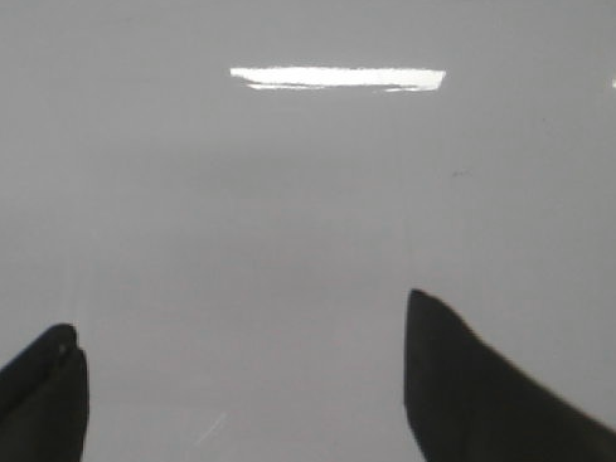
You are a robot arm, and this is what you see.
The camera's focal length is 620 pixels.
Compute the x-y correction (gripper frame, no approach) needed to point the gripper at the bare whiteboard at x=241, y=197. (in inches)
0.1 left / 2.4 down
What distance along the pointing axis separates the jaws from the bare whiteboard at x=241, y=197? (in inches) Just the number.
9.7
